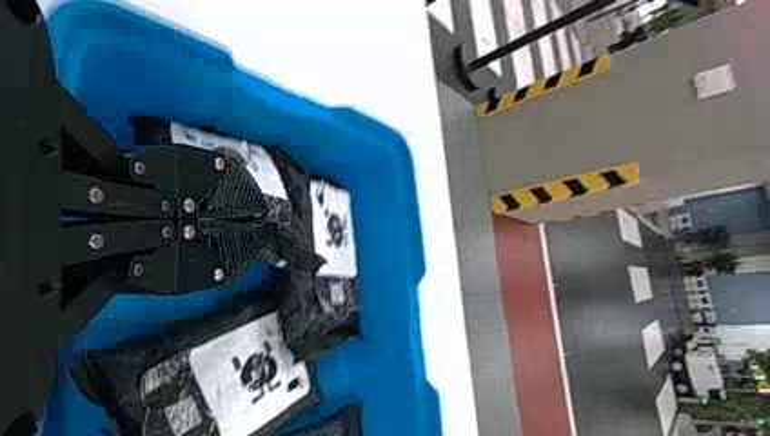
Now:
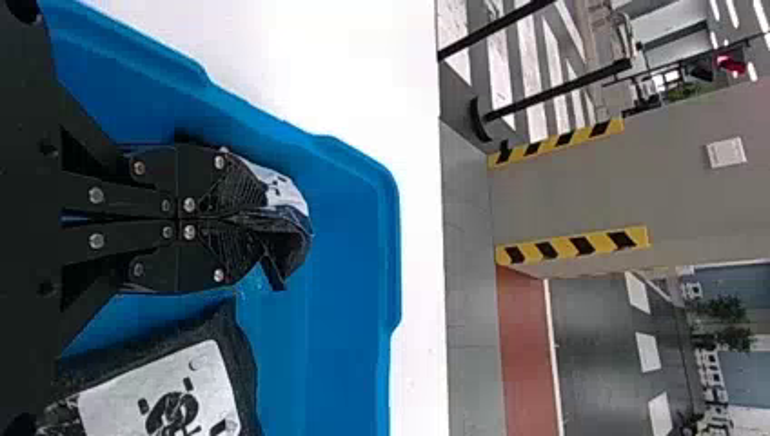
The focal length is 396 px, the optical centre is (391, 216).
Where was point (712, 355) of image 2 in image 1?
[700, 280]
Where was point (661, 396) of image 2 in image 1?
[654, 324]
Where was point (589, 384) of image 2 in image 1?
[586, 319]
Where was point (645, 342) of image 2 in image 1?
[637, 274]
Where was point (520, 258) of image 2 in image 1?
[515, 205]
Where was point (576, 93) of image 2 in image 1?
[561, 31]
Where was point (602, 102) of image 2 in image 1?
[587, 39]
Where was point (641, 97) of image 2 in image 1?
[627, 29]
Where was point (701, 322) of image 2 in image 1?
[689, 251]
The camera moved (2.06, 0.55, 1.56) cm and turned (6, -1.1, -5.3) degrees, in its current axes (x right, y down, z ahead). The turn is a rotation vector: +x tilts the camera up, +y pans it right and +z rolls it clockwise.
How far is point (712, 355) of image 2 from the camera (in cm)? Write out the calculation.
Match in image 1: (700, 280)
Lens distortion: small
Corrected for the turn = (700, 280) rotated by (-6, 1.1, 5.3) degrees = (711, 355)
Shift in x = 711 - 712 = -1 px, too small to triangulate
Depth ~ 1125.0 cm
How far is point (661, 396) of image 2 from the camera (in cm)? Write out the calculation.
Match in image 1: (654, 324)
Lens distortion: small
Corrected for the turn = (654, 324) rotated by (-6, 1.1, 5.3) degrees = (662, 398)
Shift in y = 398 - 396 = 2 px, too small to triangulate
Depth ~ 632.7 cm
